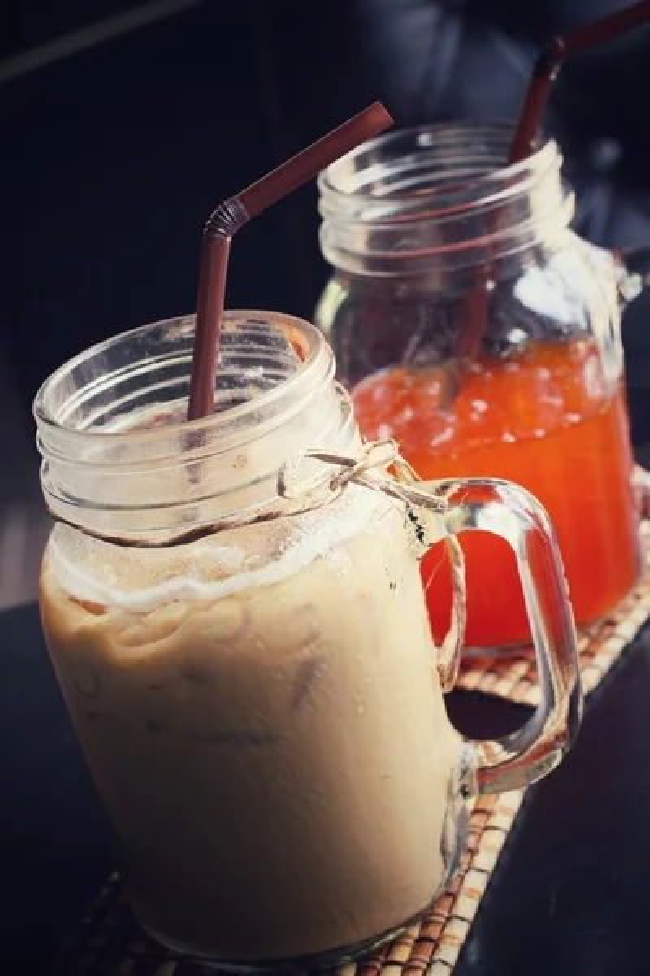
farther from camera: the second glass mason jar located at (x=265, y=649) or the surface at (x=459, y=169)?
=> The surface at (x=459, y=169)
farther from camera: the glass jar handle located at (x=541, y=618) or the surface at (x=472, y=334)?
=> The surface at (x=472, y=334)
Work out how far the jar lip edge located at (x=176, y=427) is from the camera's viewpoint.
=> 43.2 cm
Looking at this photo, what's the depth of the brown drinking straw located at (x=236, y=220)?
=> 44.3 cm
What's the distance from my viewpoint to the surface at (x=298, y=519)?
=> 44.7 cm
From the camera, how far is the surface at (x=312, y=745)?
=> 44.9 cm
